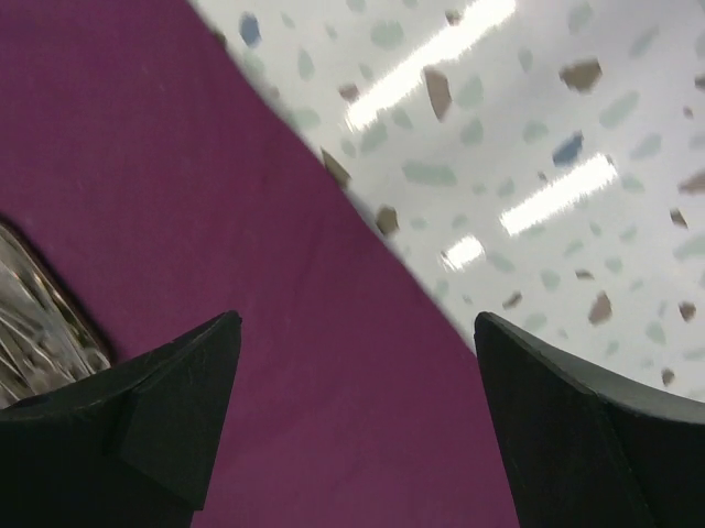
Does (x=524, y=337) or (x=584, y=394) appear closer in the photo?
(x=584, y=394)

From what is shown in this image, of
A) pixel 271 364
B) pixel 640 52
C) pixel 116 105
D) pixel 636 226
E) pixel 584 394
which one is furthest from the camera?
pixel 271 364

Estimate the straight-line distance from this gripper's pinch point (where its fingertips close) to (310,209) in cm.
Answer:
14.3

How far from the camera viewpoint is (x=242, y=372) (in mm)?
337

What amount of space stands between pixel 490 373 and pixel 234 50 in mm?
227

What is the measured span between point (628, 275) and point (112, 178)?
33.8 cm

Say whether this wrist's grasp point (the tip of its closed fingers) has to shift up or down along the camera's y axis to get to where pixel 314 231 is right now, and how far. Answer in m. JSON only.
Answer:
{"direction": "up", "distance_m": 0.043}

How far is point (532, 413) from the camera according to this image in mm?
101

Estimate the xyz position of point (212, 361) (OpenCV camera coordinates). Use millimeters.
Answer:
(-42, 25, 121)

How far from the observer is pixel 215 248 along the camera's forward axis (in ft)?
0.98

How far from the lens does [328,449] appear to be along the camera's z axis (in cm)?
35.4

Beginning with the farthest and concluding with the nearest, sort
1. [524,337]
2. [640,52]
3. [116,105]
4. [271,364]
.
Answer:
[271,364], [116,105], [640,52], [524,337]

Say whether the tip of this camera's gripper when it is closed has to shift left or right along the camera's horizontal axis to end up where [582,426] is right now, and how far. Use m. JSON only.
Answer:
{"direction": "right", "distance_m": 0.042}

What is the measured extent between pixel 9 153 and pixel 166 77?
0.14 meters

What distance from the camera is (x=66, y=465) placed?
6.2 centimetres

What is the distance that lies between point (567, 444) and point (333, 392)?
0.853 feet

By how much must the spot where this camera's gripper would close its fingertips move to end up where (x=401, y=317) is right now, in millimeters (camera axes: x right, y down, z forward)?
(29, 14, 146)

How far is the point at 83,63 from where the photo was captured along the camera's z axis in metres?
0.27

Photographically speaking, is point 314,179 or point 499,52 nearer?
point 499,52

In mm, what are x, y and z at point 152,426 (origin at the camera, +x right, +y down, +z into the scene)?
(-42, 31, 87)

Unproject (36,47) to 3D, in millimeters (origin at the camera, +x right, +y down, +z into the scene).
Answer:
(-201, -138, 266)

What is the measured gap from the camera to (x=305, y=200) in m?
0.28

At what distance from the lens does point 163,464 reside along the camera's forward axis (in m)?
0.09

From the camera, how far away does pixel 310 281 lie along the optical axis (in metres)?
0.30

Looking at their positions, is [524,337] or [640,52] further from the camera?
[640,52]

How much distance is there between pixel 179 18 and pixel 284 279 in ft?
0.55

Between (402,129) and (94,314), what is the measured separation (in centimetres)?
27.7
